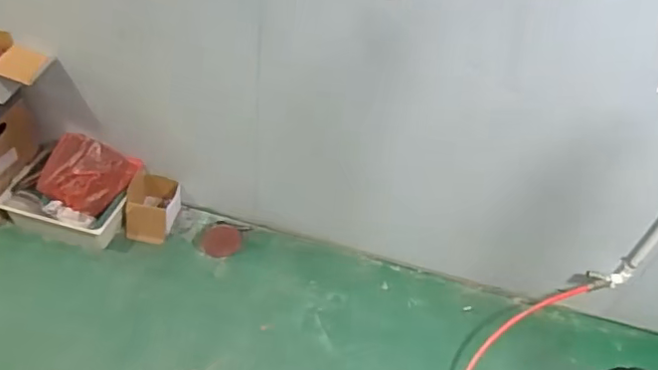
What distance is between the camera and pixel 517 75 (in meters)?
1.526

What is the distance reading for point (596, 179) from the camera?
149.5 cm

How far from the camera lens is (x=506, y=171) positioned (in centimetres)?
163.7

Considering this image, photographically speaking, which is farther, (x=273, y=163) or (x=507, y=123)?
(x=273, y=163)

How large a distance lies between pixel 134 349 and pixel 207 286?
0.879ft

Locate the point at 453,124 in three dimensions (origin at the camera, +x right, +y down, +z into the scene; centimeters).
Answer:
(36.3, -17.5, 165.3)

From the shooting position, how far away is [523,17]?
144.6 centimetres

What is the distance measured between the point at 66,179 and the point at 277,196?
2.081 feet

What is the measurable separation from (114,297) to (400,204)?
0.901m

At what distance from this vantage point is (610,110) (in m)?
1.419

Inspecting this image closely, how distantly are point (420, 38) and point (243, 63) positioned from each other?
20.62 inches

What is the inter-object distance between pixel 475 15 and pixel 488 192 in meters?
0.509

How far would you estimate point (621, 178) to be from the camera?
1.452 metres

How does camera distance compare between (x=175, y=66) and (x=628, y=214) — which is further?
(x=175, y=66)

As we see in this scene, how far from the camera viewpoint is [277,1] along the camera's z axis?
1.538 metres

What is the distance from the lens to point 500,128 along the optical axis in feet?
5.261

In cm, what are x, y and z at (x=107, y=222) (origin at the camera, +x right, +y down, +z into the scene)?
(-67.4, 11.4, 169.9)

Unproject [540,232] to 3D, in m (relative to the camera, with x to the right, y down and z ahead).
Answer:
(0.608, 0.136, 1.636)

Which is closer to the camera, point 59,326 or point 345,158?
point 59,326

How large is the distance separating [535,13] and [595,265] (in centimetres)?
70.2

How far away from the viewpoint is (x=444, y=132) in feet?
5.479
